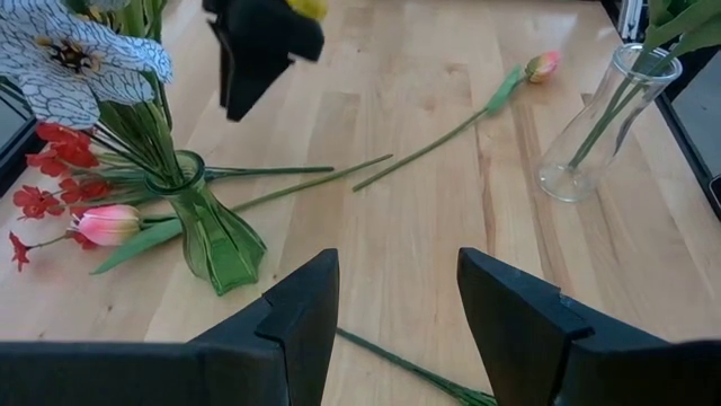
- Pulling the pink tulip seen at (108, 223) to centre it in the picture: is the leading edge its left or right side?
(A) left (B) right
- (B) right
- Does a tool sliding straight from the green vase seen at (223, 247) to the pink tulip seen at (108, 223) move toward the image's left edge?
(A) yes (B) no
- (A) yes
- Going by the picture, should the green vase seen at (223, 247) be shifted right or left to make it more off-centre?
(A) right (B) left
- (B) left
- If I slice the image with a vertical cut through the gripper, which piece, right or left, would contain the bloom seen at (34, 199)?
(A) right (B) left
- (B) left
